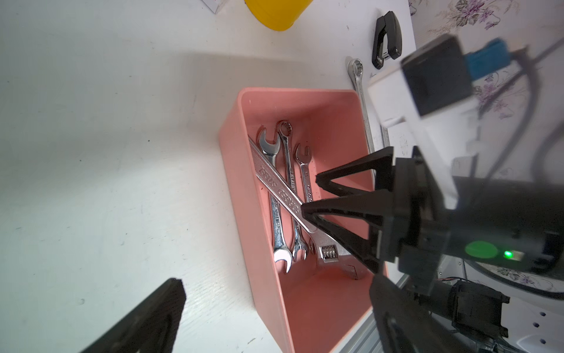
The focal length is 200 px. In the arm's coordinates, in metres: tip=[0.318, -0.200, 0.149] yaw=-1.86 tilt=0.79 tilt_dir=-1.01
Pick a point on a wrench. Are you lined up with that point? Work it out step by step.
Wrench: pixel (283, 126)
Spot straight below the gripper: (207, 235)
Gap right in the image ~ 0.095 m
Gap up in the image ~ 0.126 m
Image right, in the arm's axes = (cos(yaw), sin(yaw)) = (cos(-1.86), sin(-1.86)) = (-0.285, -0.958)
Image up, in the arm's axes = (-sin(yaw), cos(yaw)) = (0.958, -0.285)
Move = gap right * image right + gap up * image up = 0.095 * (-0.285, -0.958) + 0.126 * (0.958, -0.285) = (0.094, -0.127) m
New position = tip + move = (0.318, -0.200) + (0.094, -0.127) = (0.412, -0.327) m
Length of the move = sqrt(0.094**2 + (-0.127)**2) = 0.158 m
Lined up (within 0.02 m)? 0.158 >= 0.02, so no
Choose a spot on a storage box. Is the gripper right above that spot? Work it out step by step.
Storage box: pixel (310, 303)
Spot straight below the gripper: (207, 235)
Gap right in the image ~ 0.115 m
Gap up in the image ~ -0.083 m
Image right, in the arm's axes = (cos(yaw), sin(yaw)) = (cos(-1.86), sin(-1.86)) = (-0.285, -0.958)
Image up, in the arm's axes = (-sin(yaw), cos(yaw)) = (0.958, -0.285)
Move = gap right * image right + gap up * image up = 0.115 * (-0.285, -0.958) + (-0.083) * (0.958, -0.285) = (-0.112, -0.087) m
New position = tip + move = (0.318, -0.200) + (-0.112, -0.087) = (0.206, -0.287) m
Length of the move = sqrt((-0.112)**2 + (-0.087)**2) = 0.142 m
Lined up (within 0.02 m)? 0.142 >= 0.02, so no
